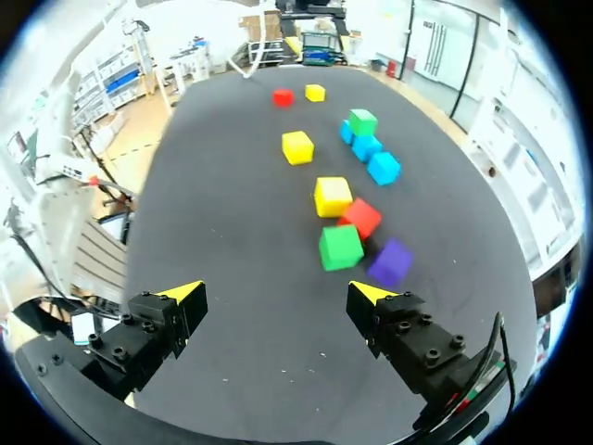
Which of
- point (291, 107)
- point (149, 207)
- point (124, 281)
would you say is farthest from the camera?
point (291, 107)

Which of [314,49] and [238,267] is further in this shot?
[314,49]

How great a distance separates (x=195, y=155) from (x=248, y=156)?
90 millimetres

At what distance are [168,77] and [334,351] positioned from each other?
429.6 centimetres

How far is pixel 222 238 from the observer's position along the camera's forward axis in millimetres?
195

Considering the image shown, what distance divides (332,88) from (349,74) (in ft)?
0.713

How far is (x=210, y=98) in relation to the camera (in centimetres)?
40.6

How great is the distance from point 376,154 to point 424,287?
0.569ft

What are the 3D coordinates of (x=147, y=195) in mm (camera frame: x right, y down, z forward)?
(-195, -30, 231)

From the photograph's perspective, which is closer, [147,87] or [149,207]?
[149,207]

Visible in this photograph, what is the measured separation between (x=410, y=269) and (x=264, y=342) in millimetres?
162

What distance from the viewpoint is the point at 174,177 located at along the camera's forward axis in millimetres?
248

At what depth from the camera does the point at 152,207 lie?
219 mm

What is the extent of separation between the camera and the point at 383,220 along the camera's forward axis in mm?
206

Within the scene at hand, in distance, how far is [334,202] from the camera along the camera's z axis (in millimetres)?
186

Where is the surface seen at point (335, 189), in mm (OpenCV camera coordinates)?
(52, -26, 191)

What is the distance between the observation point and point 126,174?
4.596ft

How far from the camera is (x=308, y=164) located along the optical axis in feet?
0.839

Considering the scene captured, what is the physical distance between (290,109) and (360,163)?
0.189 m

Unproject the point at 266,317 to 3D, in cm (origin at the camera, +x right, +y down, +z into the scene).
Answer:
(-1.5, 8.7, 15.2)

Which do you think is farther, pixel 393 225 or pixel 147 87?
pixel 147 87

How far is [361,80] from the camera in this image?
19.67 inches

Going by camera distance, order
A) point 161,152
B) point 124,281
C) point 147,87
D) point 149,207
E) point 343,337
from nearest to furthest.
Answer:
point 343,337, point 124,281, point 149,207, point 161,152, point 147,87
